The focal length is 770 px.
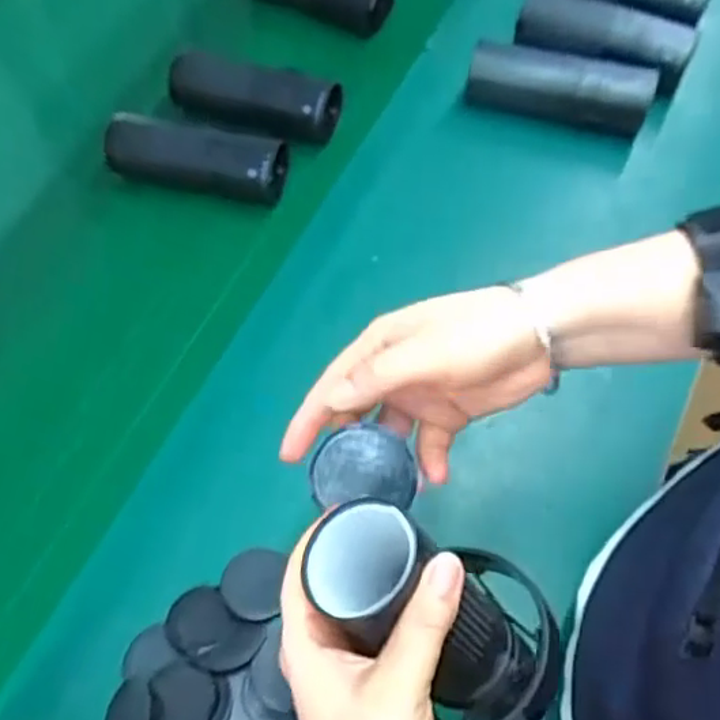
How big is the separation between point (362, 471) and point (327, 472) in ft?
0.06

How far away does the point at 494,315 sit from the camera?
363 millimetres

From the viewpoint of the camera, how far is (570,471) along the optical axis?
59.5 cm

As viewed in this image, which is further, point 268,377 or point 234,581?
point 268,377

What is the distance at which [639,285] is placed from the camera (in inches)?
14.13

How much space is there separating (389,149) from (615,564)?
1.435 ft

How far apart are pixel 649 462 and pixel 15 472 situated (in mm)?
547

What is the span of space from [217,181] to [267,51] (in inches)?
11.44

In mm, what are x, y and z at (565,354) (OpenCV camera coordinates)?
(101, -3, 380)

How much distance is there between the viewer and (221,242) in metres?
0.72

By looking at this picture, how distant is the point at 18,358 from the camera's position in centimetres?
71.6

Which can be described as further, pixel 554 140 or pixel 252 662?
pixel 554 140

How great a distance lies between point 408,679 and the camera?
0.30 meters

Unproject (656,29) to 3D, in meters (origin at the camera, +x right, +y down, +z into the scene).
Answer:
(0.275, -0.306, 0.720)

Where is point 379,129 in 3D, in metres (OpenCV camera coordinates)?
(0.018, -0.217, 0.724)

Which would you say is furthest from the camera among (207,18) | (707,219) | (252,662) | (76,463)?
(207,18)

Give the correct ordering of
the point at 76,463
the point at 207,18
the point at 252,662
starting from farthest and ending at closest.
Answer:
the point at 207,18 → the point at 76,463 → the point at 252,662

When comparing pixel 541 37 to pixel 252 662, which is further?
pixel 541 37

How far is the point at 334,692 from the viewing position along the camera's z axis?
0.31 metres

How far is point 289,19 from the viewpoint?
0.87 meters

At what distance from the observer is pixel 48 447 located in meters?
0.70

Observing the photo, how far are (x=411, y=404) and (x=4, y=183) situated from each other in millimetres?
1512

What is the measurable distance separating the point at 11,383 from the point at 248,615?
1.162 feet
